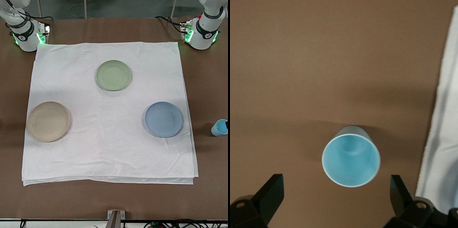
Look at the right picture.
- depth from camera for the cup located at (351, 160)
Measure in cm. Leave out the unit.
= 31.4
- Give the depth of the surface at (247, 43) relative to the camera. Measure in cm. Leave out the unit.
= 30.4
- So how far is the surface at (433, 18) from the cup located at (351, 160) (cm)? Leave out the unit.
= 26.0
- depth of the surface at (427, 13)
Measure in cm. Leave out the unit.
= 27.7
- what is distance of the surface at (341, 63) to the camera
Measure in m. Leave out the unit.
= 0.300
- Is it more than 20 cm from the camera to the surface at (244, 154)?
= Yes
